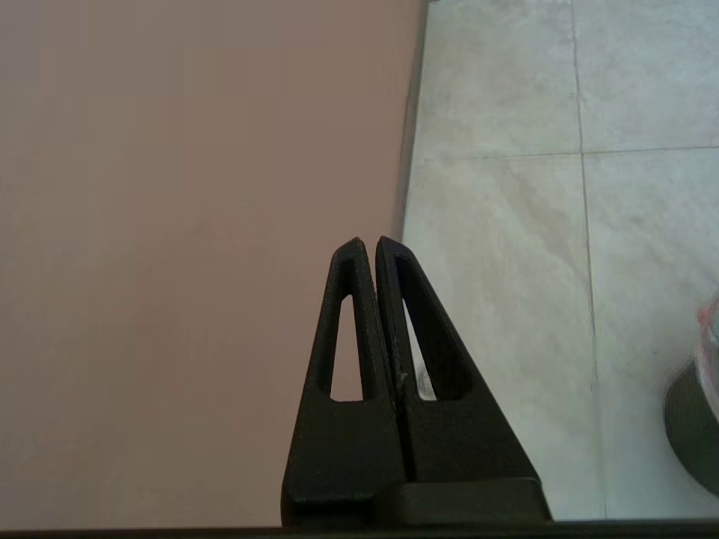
> How far is the surface at [284, 133] away from the surface at [587, 238]? Measure in inches. Answer in JSON.
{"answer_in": 22.6}
> How far off is the surface at [472, 320] from whoever took this picture? Measure in inches. Answer in JSON.
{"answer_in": 31.4}
> Distance of the surface at [630, 475] from the lens? Measure in inches. Answer in JSON.
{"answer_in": 24.9}
> need distance the surface at [685, 459] to the surface at [472, 320]
Measure in inches. Answer in JSON.
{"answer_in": 12.6}
> Checking: how far is the surface at [630, 475] from the surface at [521, 125]? Measure in inches. Answer in JSON.
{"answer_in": 25.5}
> Please tell me the depth of the surface at [359, 164] as seen from the camera. Measure in inches. Answer in JSON.
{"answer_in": 26.3}
> Depth to the surface at [521, 125], please. Measure in inches. Answer in JSON.
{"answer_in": 38.7}
> Can you see whether the surface at [284, 133] or the surface at [685, 459] is farther from the camera? Answer in JSON.
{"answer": "surface at [685, 459]"}
